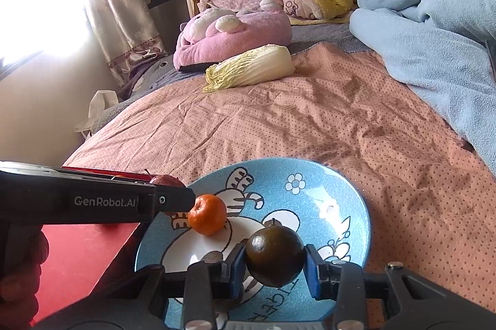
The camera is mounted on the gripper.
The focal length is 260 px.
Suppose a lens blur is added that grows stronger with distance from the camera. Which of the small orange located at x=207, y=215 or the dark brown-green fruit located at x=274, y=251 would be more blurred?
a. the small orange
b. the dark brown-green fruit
a
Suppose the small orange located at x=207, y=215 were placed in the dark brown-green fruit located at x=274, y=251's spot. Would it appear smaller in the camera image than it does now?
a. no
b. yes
a
